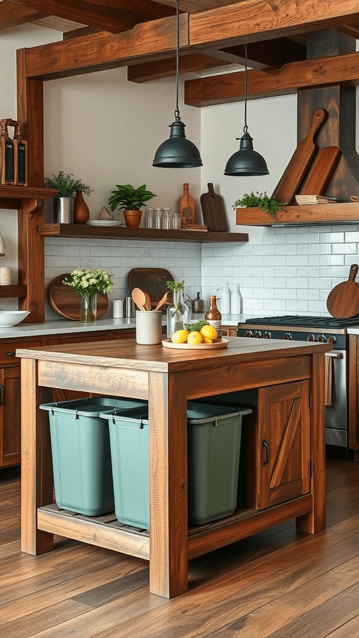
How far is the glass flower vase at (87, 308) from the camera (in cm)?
625.8
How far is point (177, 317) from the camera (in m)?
4.24
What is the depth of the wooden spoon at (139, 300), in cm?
420.7
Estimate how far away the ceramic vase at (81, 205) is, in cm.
637.5
